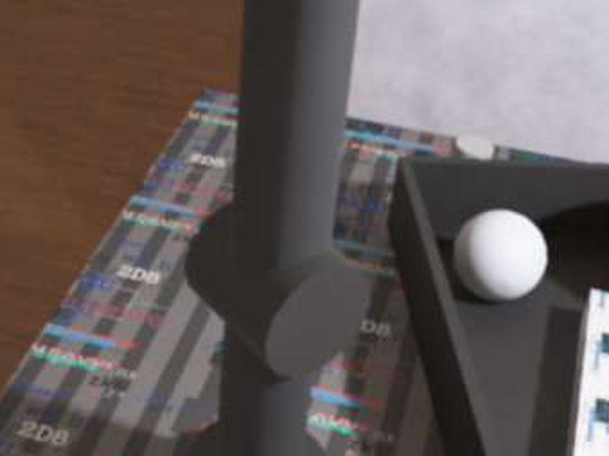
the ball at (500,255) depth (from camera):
918 mm
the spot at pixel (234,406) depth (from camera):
686 mm
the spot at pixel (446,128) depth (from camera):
1581 mm
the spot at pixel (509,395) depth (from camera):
870 mm
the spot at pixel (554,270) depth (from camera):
1010 mm
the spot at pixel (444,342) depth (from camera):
825 mm
